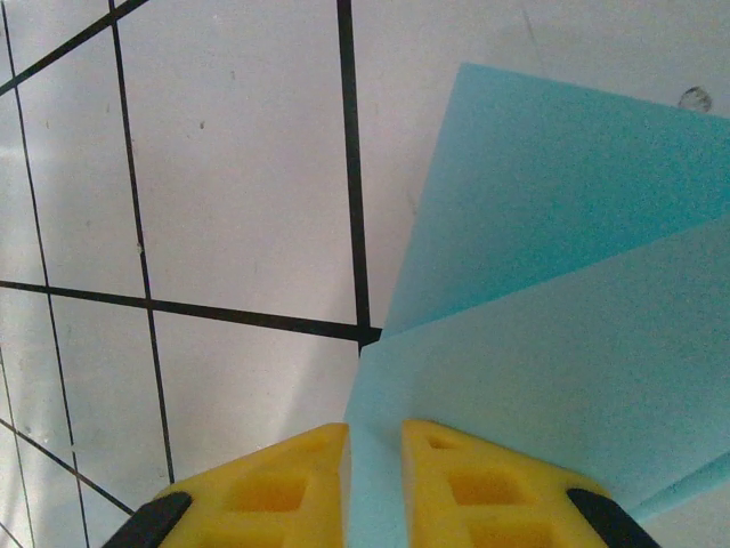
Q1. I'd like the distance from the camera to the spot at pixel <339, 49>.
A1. 99 mm

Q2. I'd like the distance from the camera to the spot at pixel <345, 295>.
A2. 109 mm

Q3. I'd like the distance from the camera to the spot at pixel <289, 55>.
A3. 108 mm

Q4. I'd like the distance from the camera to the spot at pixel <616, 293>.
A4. 70 mm

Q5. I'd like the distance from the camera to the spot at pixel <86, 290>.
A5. 198 mm

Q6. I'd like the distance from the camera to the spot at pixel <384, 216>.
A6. 99 mm

